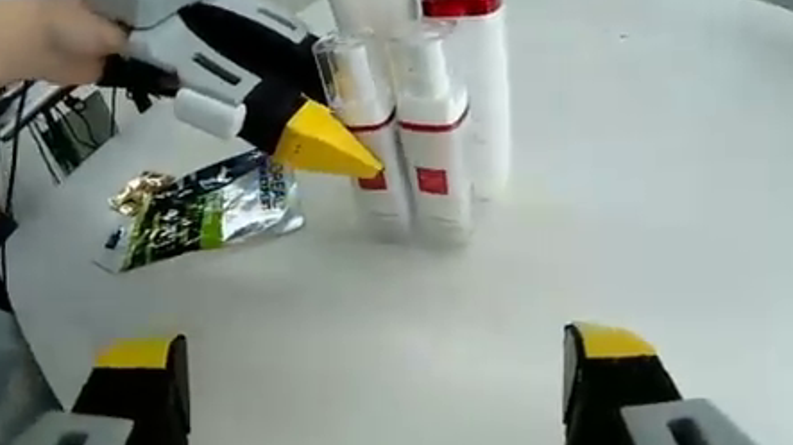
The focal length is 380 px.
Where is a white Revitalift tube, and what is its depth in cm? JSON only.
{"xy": [432, 97], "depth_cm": 15.5}
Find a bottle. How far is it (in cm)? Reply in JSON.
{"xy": [462, 0], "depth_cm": 15.9}
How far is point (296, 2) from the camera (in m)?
2.634
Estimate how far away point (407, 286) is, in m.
0.191
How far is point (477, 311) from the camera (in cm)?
16.9
